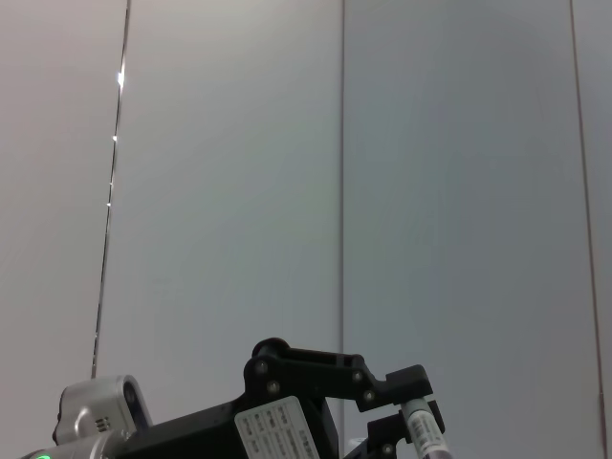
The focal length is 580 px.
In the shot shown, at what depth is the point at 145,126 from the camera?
80.2cm

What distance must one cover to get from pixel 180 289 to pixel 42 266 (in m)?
0.172

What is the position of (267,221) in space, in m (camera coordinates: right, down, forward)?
(-0.068, -0.014, 0.863)

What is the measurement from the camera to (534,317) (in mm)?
616

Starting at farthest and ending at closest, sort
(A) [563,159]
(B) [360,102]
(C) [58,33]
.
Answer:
1. (B) [360,102]
2. (C) [58,33]
3. (A) [563,159]

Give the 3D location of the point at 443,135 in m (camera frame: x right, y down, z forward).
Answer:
(0.172, -0.127, 0.767)

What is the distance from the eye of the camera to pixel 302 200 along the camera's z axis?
89.6cm

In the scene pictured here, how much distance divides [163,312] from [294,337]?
195mm

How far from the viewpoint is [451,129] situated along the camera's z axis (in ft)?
2.476

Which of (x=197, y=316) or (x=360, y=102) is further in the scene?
(x=360, y=102)

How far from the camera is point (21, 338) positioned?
27.23 inches

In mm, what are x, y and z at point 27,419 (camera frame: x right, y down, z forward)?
(-333, 220, 683)

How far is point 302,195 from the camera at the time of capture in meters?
0.898

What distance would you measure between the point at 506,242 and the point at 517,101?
16.3cm

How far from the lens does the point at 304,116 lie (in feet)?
3.024

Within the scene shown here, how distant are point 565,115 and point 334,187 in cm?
39.0

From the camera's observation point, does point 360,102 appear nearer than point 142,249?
No

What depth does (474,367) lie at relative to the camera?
0.672 metres

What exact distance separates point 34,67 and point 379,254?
0.520 m

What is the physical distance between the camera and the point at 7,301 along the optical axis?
685mm

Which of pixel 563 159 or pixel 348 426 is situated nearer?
pixel 563 159

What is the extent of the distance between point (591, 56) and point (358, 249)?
0.413 metres

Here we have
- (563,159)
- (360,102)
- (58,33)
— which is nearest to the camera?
(563,159)
